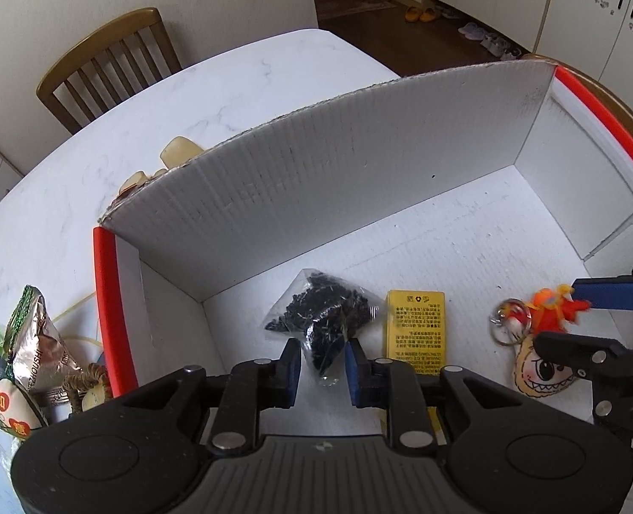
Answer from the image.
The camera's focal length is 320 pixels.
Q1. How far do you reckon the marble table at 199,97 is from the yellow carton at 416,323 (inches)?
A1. 13.1 inches.

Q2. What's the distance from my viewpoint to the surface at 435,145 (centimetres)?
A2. 17.1 centimetres.

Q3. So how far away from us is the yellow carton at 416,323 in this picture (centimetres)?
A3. 15.5 centimetres.

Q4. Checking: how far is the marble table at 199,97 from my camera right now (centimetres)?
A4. 32.0 centimetres.

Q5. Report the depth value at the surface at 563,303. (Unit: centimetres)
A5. 14.2 centimetres.

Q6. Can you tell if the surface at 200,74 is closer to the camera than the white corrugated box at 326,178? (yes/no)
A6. No.

